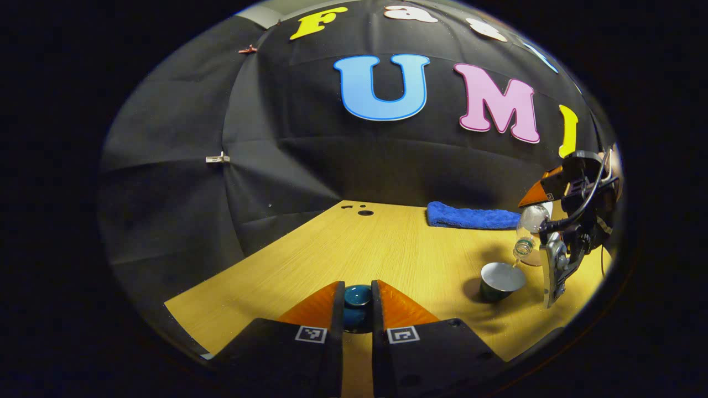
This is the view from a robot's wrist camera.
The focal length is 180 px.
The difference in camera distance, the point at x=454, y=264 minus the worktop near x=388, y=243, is -109 mm.
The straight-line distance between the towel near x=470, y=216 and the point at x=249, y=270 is 623 mm.
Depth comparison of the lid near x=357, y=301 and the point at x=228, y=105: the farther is the point at x=228, y=105.
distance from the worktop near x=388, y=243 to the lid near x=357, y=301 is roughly 288 mm
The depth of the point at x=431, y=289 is 217 mm.
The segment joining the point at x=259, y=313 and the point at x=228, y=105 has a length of 745 mm.
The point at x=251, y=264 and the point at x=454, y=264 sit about 385 mm from each other.
